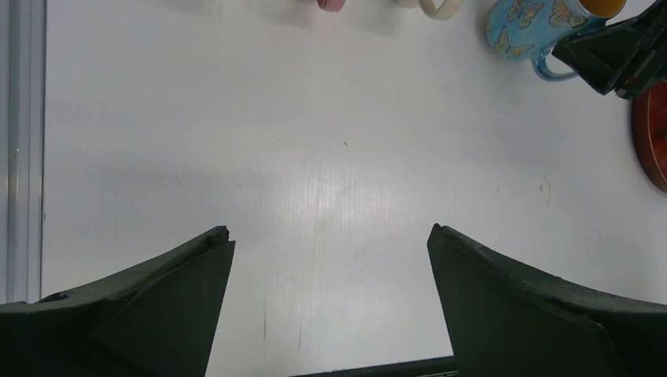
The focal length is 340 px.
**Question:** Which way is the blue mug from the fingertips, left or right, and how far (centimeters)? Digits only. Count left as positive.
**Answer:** -21

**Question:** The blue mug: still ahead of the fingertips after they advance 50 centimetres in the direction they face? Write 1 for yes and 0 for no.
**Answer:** 0

